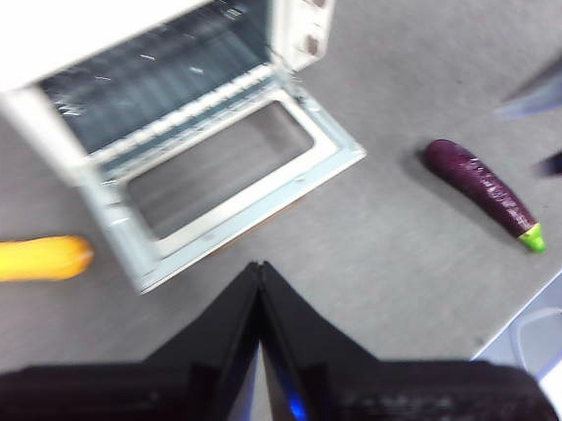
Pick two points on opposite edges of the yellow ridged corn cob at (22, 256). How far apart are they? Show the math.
Actual size ≈ 4.1 cm
Endpoints: (22, 241), (24, 279)
Apparent size = √((24 − 22)² + (279 − 241)²) = 38 px
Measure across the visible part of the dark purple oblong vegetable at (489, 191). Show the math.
Actual size ≈ 3.5 cm
Endpoints: (479, 205), (499, 180)
Apparent size = √((499 − 479)² + (205 − 180)²) = 32 px
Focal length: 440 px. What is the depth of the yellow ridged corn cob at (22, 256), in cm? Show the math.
Distance from the camera = focal length × actual size / apparent size = 440 × 4.1 / 38 = 47.5 cm
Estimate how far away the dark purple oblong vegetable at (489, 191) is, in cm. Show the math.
Distance from the camera = focal length × actual size / apparent size = 440 × 3.5 / 32 = 48.1 cm
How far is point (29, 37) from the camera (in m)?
0.380
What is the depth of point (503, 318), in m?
0.474
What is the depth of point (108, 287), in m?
0.494
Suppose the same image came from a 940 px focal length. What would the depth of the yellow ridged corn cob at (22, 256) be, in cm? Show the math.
Distance from the camera = focal length × actual size / apparent size = 940 × 4.1 / 38 = 101.4 cm
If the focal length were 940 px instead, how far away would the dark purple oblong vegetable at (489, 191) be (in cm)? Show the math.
Distance from the camera = focal length × actual size / apparent size = 940 × 3.5 / 32 = 102.8 cm
